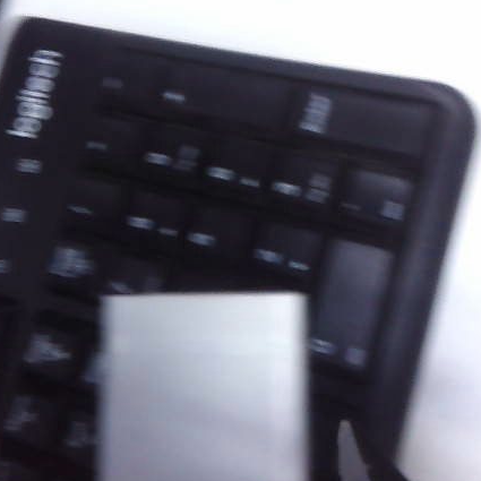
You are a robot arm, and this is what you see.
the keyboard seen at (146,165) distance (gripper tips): 3.0 inches.
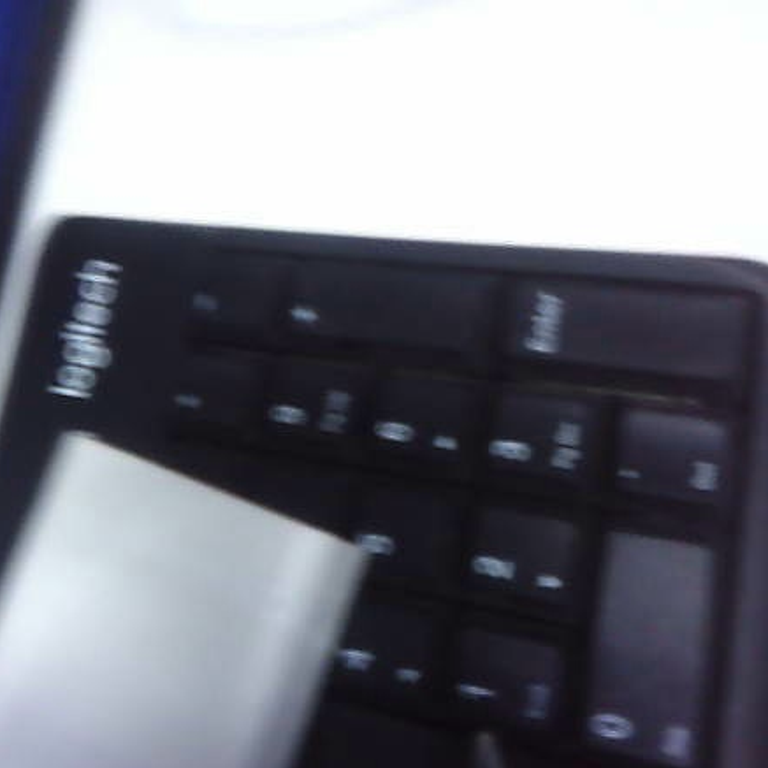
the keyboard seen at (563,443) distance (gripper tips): 2.8 inches.
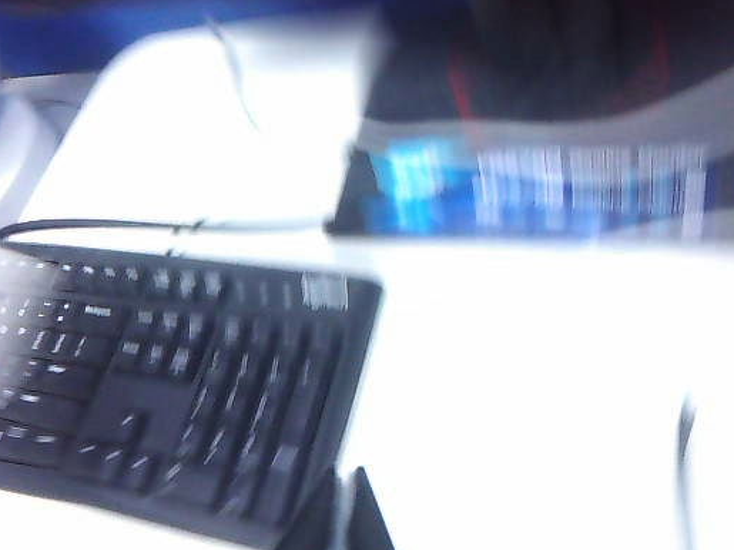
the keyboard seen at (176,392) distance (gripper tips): 11.0 inches.
